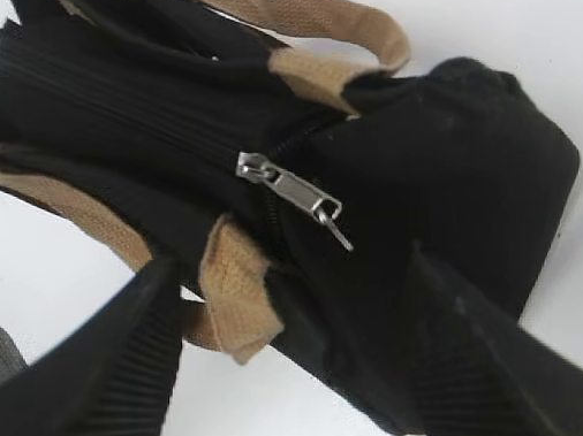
1. From the camera's point of view, is point 113,310 or point 78,427 farther away?
Point 113,310
2. What distance is there between point 514,377 and point 27,329?
About 446 mm
3. In terms of distance from the camera, does point 27,329 exceed point 95,431? Write 1 for yes and 0 for no.
1
4. Can you tell how far point 514,377 is from the camera?
About 76 mm
5. Distance between point 475,411 and point 95,431 please
About 51 mm
6. What's the z-distance of point 475,411 from the camera?
About 82 mm
7. At what distance from the camera does point 88,333 appear?
About 88 mm
